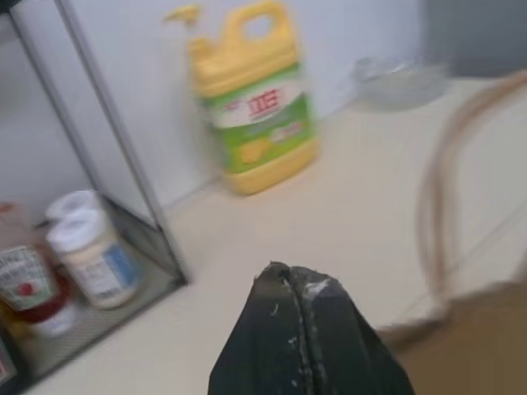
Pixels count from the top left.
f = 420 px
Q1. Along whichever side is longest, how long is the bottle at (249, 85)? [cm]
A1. roughly 21.8 cm

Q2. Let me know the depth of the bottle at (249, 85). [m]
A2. roughly 0.521 m

